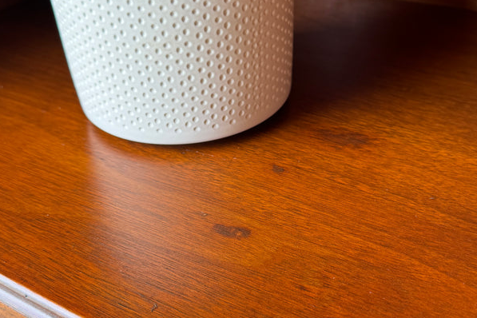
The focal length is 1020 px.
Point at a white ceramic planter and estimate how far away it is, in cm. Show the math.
Pixel: (176, 33)
Edges: (58, 28), (291, 37)
Size in the image = sqrt((291 - 58)^2 + (37 - 28)^2) = 233 px
True size: about 12.4 cm
Depth = focal length * true size / size in the image = 1020 * 12.4 / 233 = 54.3 cm
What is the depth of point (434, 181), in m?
0.543
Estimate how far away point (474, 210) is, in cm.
52.0
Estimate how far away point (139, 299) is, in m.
0.479
